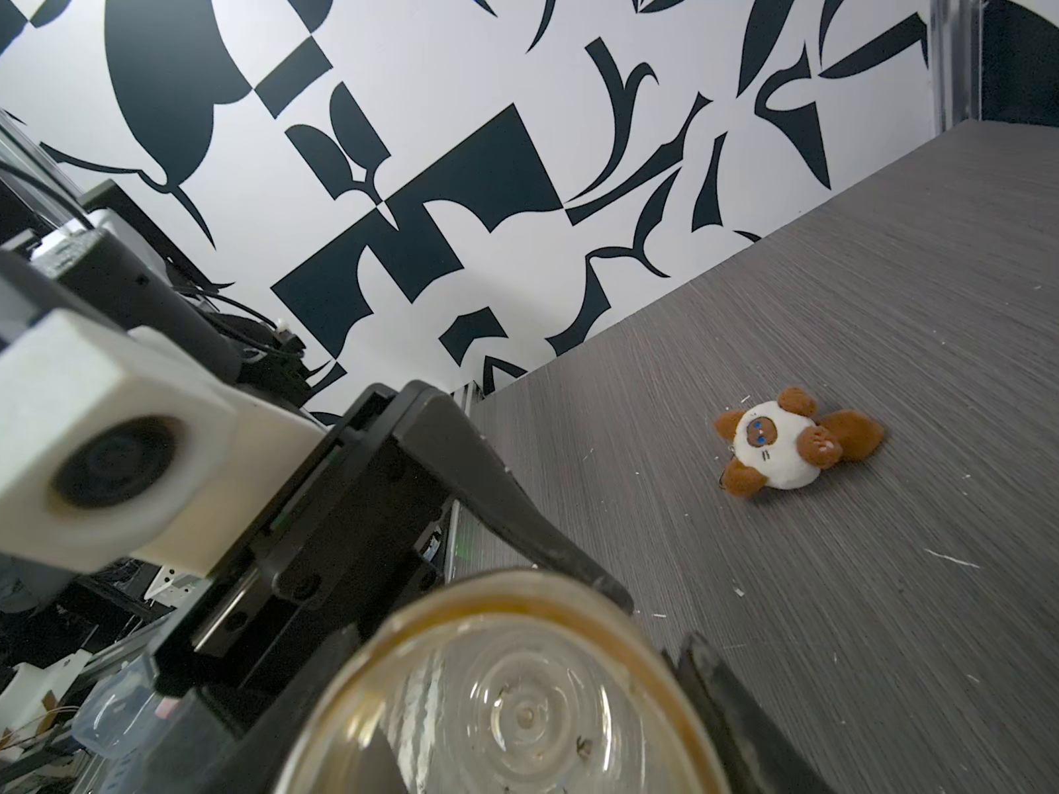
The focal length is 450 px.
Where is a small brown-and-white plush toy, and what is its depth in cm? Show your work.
Position in the image: (787, 444)
Edge pixels: (728, 463), (859, 412)
Size in pixels = √((859 − 728)² + (463 − 412)²) = 141 px
Actual size ≈ 10.1 cm
Distance from the camera = focal length × actual size ÷ size in pixels = 450 × 10.1 ÷ 141 = 32.2 cm
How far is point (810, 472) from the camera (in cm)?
31.1
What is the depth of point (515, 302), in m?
0.69
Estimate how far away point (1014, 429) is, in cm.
28.4
